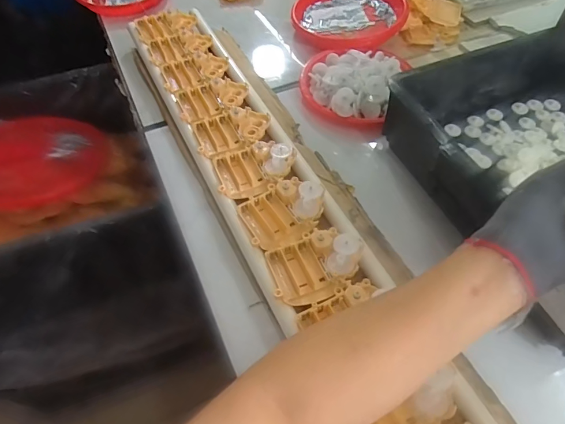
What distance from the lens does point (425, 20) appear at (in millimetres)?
760

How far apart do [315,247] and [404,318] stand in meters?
0.171

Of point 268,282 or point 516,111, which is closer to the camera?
point 268,282

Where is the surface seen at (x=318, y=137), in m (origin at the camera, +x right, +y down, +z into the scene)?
(0.052, -0.107, 0.591)

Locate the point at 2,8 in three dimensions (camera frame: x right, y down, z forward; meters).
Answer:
(-0.676, -0.489, 1.000)

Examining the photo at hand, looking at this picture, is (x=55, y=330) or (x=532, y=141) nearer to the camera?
(x=532, y=141)

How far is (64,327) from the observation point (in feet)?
2.441

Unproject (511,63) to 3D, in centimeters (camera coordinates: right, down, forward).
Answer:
(31.3, -20.3, 56.1)

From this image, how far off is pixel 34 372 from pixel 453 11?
1.046 metres

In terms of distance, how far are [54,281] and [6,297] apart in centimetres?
7.3

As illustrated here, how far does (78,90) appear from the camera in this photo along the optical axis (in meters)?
0.867

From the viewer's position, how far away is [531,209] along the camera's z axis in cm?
28.1

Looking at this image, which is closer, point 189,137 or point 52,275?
point 189,137

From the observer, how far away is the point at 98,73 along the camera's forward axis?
878 mm

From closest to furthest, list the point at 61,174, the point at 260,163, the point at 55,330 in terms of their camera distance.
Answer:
the point at 260,163 < the point at 55,330 < the point at 61,174

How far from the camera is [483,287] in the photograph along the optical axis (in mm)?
277

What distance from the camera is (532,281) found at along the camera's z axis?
274mm

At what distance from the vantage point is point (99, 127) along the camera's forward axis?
88.5cm

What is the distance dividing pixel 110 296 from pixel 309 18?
62.5 cm

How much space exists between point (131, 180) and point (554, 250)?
73.8 centimetres

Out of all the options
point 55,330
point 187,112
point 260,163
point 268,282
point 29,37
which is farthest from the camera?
point 29,37

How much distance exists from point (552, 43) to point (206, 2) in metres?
0.633

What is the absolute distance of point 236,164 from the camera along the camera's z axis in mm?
519
